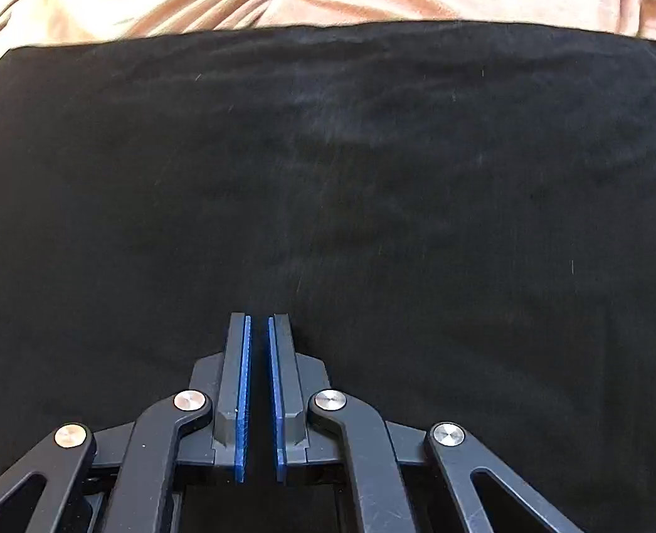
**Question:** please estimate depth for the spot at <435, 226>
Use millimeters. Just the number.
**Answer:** 135

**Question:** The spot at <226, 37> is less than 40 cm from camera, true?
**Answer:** yes

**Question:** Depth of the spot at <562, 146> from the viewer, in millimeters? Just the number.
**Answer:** 148

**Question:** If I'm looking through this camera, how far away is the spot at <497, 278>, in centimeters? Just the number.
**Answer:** 13.0

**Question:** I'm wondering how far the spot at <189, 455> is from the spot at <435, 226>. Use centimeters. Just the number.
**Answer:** 10.5

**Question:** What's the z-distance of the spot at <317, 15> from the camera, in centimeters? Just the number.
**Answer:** 19.6

